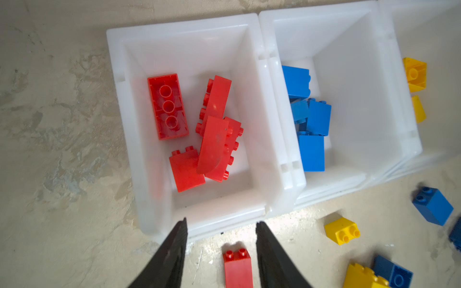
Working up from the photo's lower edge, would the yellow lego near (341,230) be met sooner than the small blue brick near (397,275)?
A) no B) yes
A) no

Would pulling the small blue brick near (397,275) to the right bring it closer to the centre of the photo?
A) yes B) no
B) no

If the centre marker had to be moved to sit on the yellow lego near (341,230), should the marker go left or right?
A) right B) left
A) right

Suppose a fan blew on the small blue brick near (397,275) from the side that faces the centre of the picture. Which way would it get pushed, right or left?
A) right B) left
A) right

